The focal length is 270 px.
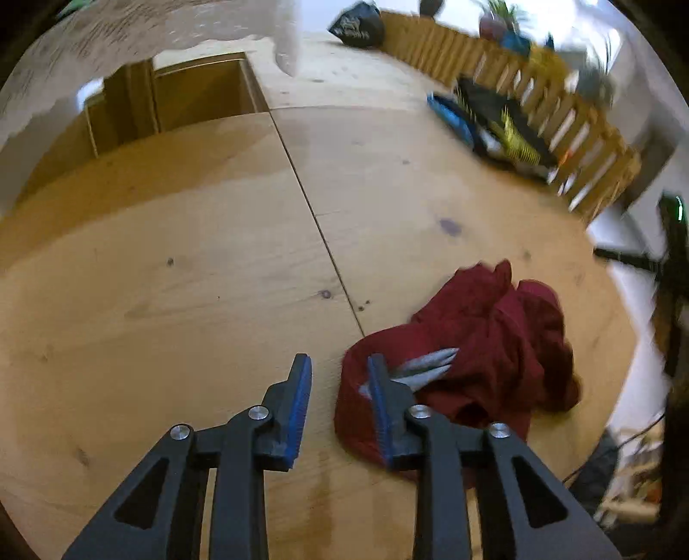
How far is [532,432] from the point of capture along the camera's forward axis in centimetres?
18.7

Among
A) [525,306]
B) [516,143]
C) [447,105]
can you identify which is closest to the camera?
[525,306]

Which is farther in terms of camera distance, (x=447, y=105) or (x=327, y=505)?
(x=447, y=105)

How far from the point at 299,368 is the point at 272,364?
87 millimetres

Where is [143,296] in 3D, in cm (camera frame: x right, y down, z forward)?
(-17.1, 0.4, 18.7)

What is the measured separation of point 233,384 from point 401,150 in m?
0.380

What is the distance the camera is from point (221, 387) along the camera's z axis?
0.170 meters

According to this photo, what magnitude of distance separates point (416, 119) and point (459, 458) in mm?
564

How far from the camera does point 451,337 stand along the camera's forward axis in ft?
0.650

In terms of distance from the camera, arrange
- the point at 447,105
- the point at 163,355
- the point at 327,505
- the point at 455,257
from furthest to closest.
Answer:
the point at 447,105 → the point at 455,257 → the point at 163,355 → the point at 327,505

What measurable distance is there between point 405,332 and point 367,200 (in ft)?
0.531

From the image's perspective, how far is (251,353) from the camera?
0.186m

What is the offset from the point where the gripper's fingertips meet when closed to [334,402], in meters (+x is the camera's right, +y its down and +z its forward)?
(-0.003, 0.046, 0.050)

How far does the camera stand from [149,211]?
22.7 centimetres

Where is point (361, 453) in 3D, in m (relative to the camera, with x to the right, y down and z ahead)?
(0.015, 0.115, 0.163)

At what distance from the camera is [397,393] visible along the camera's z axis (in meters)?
0.091

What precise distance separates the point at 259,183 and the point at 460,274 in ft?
0.763

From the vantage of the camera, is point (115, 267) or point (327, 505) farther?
point (115, 267)

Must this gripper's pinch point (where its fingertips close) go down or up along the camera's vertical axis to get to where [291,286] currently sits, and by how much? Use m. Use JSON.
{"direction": "up", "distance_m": 0.039}

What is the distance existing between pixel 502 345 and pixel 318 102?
48.2cm

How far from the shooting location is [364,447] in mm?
162

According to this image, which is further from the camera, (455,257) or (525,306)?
(455,257)

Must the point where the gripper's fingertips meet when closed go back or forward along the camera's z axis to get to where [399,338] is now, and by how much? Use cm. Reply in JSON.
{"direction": "forward", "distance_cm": 6.0}

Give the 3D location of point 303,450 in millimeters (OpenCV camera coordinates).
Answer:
(-25, 111, 160)

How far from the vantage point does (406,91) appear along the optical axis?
545mm

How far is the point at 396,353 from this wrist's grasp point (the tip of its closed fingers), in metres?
0.069

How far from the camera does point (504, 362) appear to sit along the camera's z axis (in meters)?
0.174
